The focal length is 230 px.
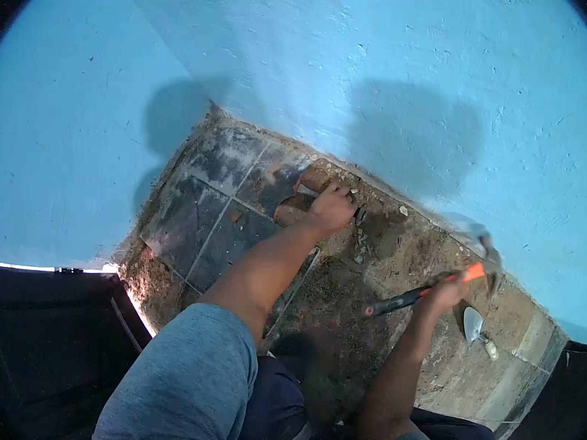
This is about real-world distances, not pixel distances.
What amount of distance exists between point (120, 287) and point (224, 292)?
0.709 metres

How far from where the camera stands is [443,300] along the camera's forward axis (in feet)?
1.098

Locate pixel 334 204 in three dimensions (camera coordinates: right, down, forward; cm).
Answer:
(9.0, -3.4, 49.2)

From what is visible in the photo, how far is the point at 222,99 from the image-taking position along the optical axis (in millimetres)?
626

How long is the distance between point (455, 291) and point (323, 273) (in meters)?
0.351

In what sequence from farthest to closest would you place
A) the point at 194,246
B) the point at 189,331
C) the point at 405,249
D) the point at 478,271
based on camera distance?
the point at 194,246, the point at 405,249, the point at 478,271, the point at 189,331

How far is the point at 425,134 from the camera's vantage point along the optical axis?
0.305m

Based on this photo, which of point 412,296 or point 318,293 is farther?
point 318,293

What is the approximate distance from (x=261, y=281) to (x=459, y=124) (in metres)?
0.350

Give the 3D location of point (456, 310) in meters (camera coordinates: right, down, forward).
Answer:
(0.507, 0.281, 0.531)

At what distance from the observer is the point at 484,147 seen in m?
0.228

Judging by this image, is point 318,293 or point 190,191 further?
point 190,191

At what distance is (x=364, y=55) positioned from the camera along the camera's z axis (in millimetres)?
233

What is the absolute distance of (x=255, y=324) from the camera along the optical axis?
23.8 centimetres

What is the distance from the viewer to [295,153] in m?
0.663

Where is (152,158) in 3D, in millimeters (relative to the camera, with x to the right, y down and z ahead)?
(-453, -198, 608)

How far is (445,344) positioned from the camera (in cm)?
50.6

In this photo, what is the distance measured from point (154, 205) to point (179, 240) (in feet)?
0.577

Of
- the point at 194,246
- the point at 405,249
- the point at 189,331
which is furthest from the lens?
the point at 194,246

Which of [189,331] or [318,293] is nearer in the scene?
[189,331]

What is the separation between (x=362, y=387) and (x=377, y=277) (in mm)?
353

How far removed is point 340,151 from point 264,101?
23.3 cm

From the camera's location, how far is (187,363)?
0.519 ft
